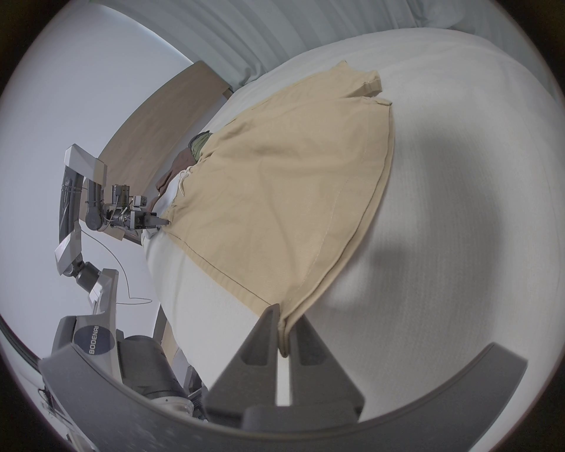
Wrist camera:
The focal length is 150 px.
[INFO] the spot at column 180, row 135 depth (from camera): 85.9 centimeters
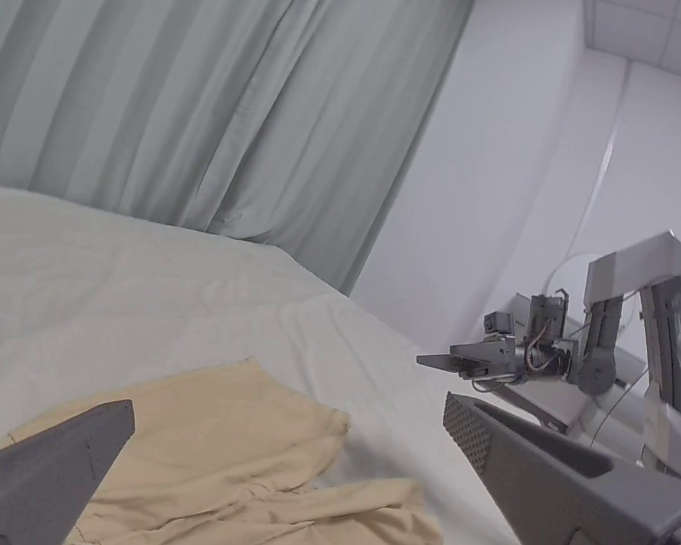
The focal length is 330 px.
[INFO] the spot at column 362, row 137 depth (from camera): 186.0 centimeters
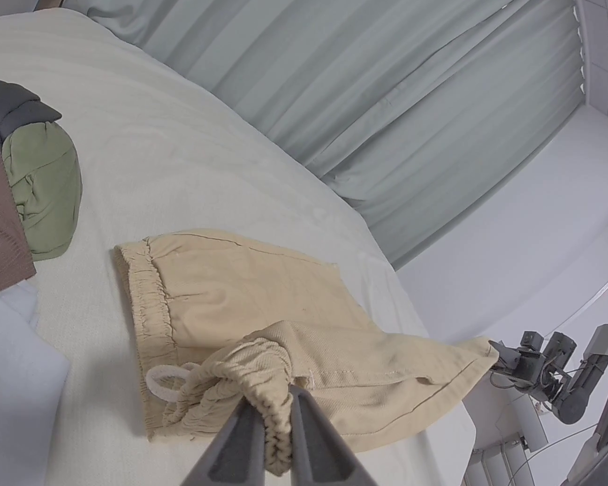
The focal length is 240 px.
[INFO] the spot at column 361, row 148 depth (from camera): 139.4 centimeters
